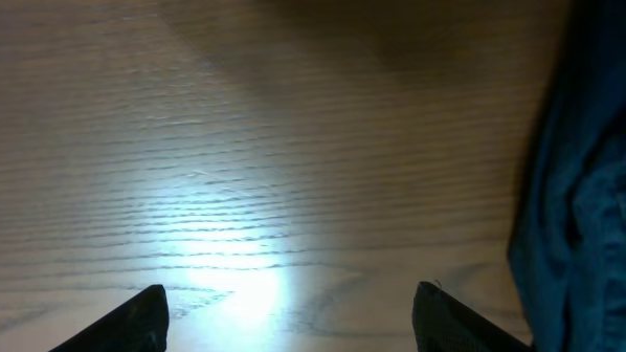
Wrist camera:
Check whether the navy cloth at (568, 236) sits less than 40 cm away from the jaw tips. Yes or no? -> yes
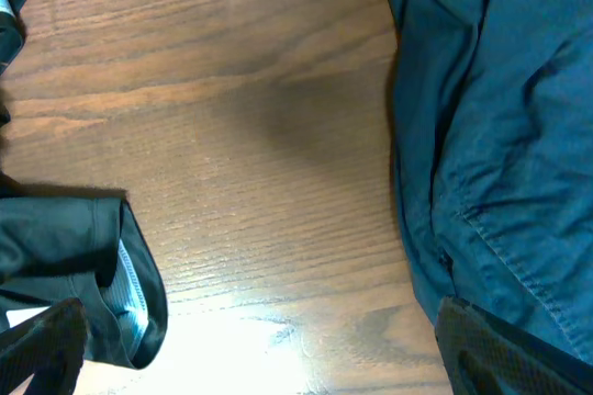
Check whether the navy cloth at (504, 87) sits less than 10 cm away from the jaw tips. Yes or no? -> no
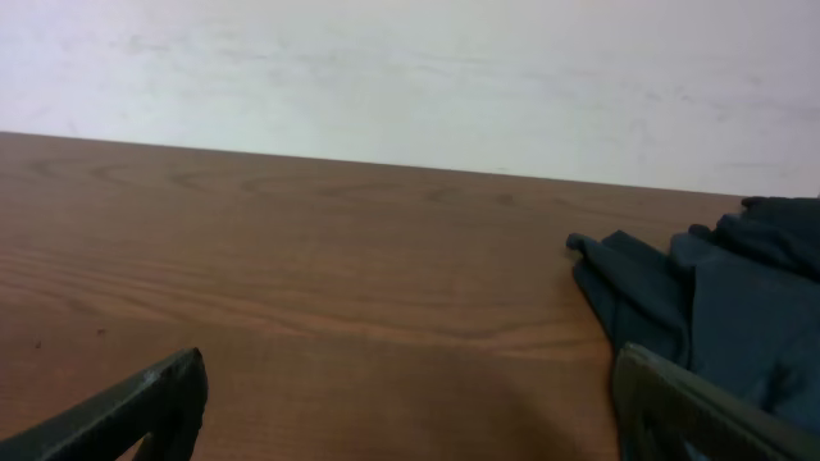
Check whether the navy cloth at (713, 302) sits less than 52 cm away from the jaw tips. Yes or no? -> yes
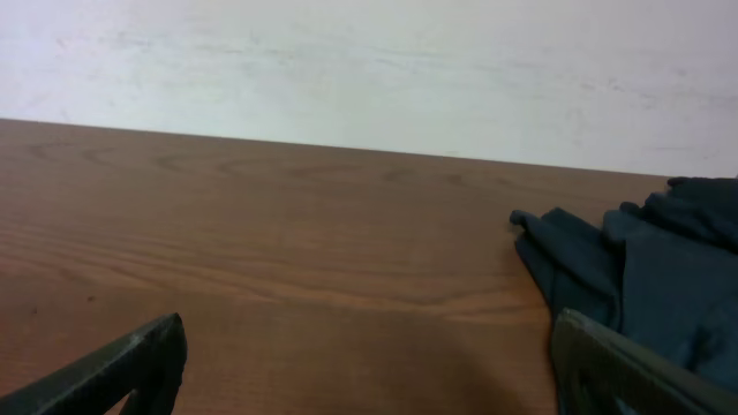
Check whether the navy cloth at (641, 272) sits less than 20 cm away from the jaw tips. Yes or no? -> no
